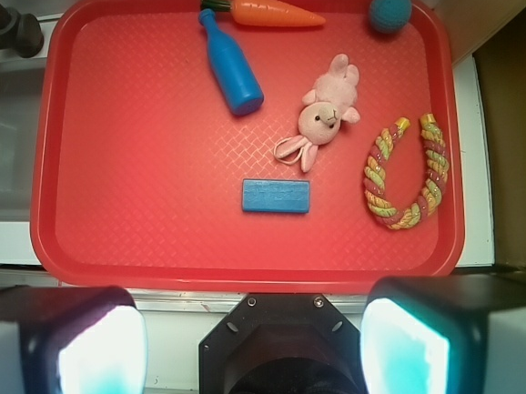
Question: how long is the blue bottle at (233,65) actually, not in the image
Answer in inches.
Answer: 4.4

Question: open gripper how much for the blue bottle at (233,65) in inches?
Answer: 1.3

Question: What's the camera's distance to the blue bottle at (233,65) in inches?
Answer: 10.9

